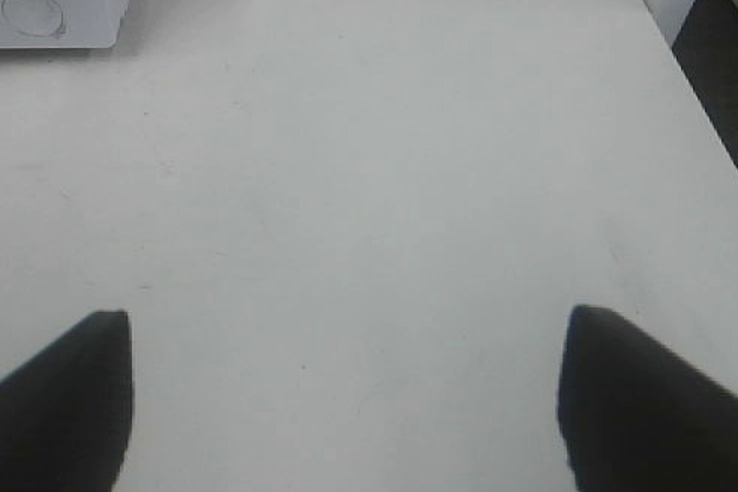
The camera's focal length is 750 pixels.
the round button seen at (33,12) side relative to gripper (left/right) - Left.
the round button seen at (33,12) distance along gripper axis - 382 mm.
